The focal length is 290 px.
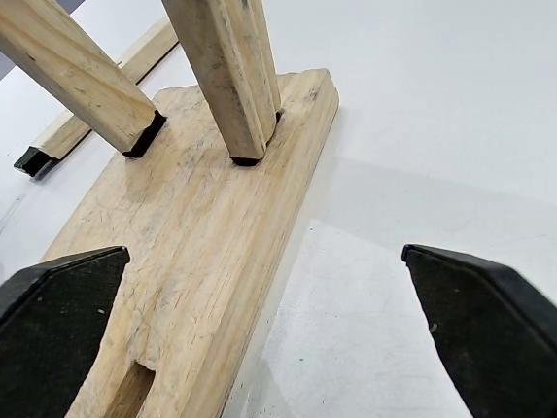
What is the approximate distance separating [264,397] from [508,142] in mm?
154

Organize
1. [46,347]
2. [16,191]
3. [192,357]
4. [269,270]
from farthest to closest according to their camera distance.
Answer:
[16,191] > [269,270] > [192,357] > [46,347]

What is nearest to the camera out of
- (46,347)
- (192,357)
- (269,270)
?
(46,347)

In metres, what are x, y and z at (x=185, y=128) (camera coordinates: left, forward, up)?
(0.060, 0.193, 0.051)

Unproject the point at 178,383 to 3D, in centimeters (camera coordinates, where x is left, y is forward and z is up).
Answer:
(3.6, 10.0, -6.2)

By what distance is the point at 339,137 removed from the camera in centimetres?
17.7

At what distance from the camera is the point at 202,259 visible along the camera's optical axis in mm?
128

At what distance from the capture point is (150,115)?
196 mm

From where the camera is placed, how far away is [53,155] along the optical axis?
0.910 ft

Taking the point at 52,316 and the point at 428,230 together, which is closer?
the point at 52,316

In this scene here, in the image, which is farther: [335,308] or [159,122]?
[159,122]

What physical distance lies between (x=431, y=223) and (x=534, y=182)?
0.140ft

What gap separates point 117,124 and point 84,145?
0.15m

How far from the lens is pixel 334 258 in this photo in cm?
13.6

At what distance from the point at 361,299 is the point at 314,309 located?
2.0 cm

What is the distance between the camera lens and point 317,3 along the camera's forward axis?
0.873 ft

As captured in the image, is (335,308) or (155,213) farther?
(155,213)

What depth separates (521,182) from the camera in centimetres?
12.8

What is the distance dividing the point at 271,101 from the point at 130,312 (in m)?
0.12

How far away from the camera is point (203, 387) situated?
0.10m

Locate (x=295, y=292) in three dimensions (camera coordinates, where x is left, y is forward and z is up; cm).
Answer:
(-0.8, 13.4, -3.8)

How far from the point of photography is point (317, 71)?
175mm
